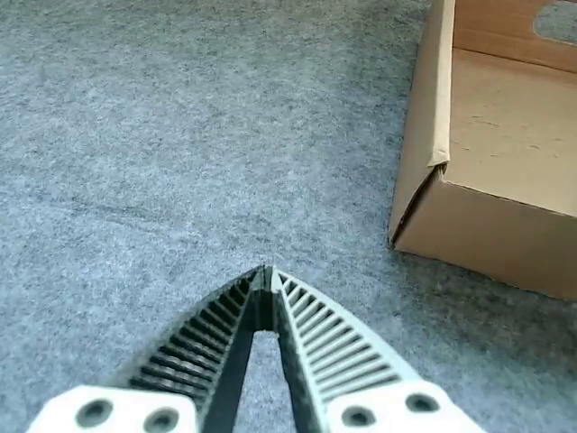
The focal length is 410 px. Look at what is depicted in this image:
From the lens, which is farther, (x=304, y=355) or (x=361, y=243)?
(x=361, y=243)

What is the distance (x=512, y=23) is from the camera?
26.4 cm

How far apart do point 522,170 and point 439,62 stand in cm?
8.8

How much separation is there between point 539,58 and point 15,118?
0.321 m

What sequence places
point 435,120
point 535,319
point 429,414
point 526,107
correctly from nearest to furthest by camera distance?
point 429,414, point 435,120, point 535,319, point 526,107

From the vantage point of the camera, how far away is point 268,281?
11.9 cm

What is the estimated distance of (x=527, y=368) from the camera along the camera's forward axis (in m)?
0.170

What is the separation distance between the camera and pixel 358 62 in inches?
10.48

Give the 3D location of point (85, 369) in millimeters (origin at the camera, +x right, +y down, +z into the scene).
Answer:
(-75, 60, 157)

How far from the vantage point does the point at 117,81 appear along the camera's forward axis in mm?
241

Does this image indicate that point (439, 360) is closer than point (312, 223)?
Yes

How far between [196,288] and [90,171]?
8.5 centimetres

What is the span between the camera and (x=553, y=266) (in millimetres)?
168

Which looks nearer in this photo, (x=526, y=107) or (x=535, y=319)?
(x=535, y=319)

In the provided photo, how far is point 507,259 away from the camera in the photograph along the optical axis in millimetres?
173

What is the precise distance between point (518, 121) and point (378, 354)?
21.0 cm

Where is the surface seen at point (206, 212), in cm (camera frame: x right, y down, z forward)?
(-3.6, 0.0, 19.8)

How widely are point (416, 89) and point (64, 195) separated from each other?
19.0 cm

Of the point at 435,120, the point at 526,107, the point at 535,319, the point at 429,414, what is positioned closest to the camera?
the point at 429,414

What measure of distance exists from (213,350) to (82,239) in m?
0.121

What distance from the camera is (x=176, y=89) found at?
0.241 metres

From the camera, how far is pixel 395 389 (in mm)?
76

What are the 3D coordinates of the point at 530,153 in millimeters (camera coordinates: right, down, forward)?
(138, -32, 227)
